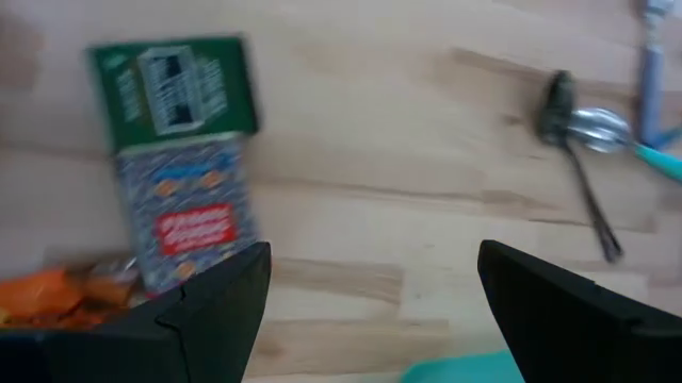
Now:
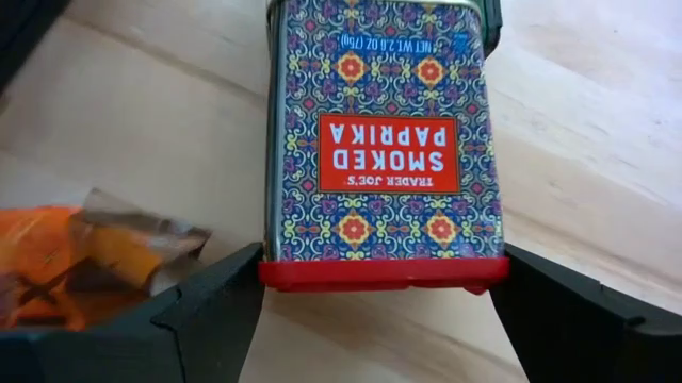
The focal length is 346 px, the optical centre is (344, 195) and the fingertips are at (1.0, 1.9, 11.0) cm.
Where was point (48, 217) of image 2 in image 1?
[50, 279]
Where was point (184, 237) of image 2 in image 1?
[132, 270]
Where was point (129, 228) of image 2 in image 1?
[102, 275]
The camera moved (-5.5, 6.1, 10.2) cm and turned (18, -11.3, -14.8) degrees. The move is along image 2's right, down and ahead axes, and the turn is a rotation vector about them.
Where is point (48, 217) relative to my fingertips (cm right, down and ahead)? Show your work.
Match in image 1: (50, 279)
Lens distortion: small
With the camera's turn undone = (50, 279) rotated by (-18, 11.3, 14.8) degrees = (108, 314)
Parallax in y = 314 − 217 = 97 px
Pixels from centre = 314 − 195 = 119 px
Depth = (focal length × move down − pixels from centre × move ahead) ÷ parallax = (346 × 6.1 − 119 × 10.2) ÷ 97 = (2110.6 − 1213.8) ÷ 97 = 896.8 ÷ 97 = 9.2 cm
Right of the camera = (x − centre x) × depth ÷ focal length = (48 − 344) × 9.2 ÷ 346 = -7.9 cm
Down from the camera = (y − centre y) × depth ÷ focal length = (217 − 195) × 9.2 ÷ 346 = 0.6 cm
From the fingertips = (right, down, depth) − fingertips = (-7.9, 0.6, 9.2) − (1.0, 1.9, 11.0) = (-8.9, -1.3, -1.8) cm
Is that point where the fingertips would close? no
